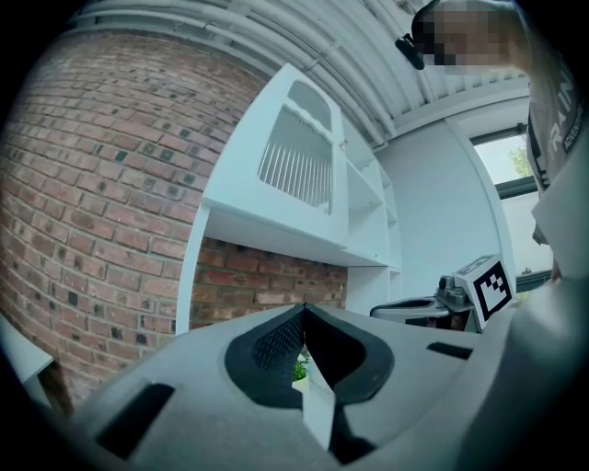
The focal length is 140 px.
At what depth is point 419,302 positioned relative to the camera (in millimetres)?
165

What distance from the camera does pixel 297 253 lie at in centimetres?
46.0

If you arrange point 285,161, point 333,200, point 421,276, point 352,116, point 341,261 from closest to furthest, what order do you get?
point 285,161
point 333,200
point 341,261
point 421,276
point 352,116

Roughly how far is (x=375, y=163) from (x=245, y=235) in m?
0.86

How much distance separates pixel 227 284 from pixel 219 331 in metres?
0.42

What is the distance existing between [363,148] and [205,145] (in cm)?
77.8

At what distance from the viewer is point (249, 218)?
19.0 centimetres

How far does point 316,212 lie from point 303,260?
411mm

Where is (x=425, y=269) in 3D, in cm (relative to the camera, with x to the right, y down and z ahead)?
(94.4, 25.8, 81.8)

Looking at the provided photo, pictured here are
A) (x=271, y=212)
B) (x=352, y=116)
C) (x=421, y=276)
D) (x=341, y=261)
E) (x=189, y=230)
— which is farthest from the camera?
(x=352, y=116)

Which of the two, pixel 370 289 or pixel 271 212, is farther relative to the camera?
pixel 370 289

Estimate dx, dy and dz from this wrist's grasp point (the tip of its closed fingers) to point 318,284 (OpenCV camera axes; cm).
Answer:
(9.1, 19.9, 57.7)

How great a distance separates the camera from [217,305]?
38.7cm

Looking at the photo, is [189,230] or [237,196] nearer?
[237,196]

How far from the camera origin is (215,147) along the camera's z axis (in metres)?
0.45

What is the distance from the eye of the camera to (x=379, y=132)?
1.10 m

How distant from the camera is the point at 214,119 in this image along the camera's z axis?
443mm

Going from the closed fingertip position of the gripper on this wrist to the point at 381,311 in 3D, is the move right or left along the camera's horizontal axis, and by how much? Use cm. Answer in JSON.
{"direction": "right", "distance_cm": 10.5}

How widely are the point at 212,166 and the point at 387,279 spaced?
2.839 ft

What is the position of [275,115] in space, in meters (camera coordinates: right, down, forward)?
(-0.050, -0.251, 0.235)

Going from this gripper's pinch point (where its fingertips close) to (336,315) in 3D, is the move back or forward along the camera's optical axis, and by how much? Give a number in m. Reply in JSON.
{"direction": "back", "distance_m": 0.020}

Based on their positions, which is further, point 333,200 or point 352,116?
point 352,116

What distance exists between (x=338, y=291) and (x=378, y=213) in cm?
49.6

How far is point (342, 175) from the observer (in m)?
0.36

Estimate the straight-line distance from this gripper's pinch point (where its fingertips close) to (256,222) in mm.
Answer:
139

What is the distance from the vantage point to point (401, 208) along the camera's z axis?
42.08 inches

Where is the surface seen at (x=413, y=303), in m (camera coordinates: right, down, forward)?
(0.176, 0.105, 0.167)
